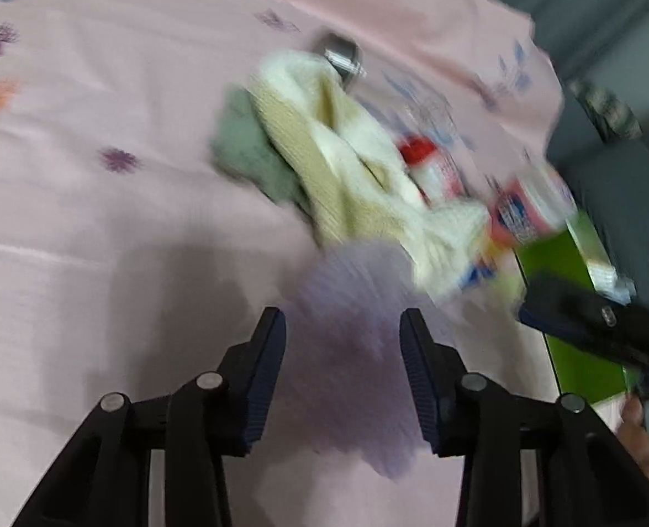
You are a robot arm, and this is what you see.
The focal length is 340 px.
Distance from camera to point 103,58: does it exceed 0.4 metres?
Nope
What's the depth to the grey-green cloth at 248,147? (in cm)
Around 17.6 centimetres
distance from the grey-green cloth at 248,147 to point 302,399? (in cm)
Around 13.3 centimetres
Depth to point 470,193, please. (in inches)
Around 13.9 inches
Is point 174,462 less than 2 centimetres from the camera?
Nope
